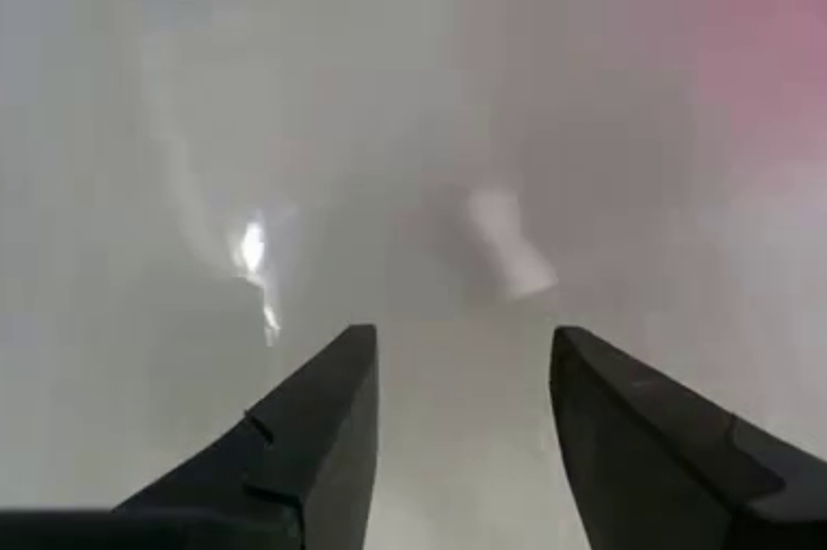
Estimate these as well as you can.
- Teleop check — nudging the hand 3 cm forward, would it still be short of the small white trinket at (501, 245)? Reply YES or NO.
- YES.
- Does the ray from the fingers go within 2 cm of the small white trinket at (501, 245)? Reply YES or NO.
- YES.
